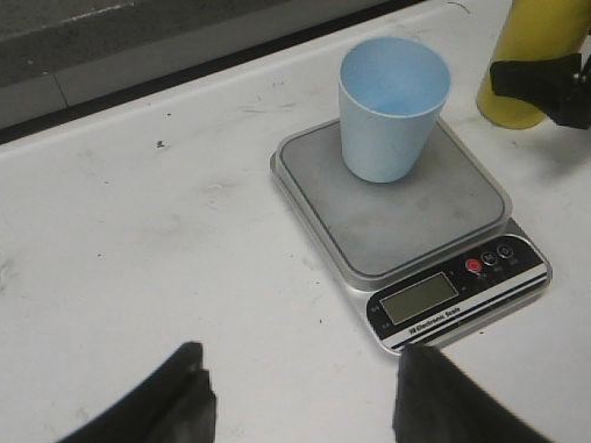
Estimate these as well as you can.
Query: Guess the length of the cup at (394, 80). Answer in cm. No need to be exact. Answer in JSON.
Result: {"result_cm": 10}
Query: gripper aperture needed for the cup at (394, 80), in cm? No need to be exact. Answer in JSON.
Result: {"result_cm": 7}
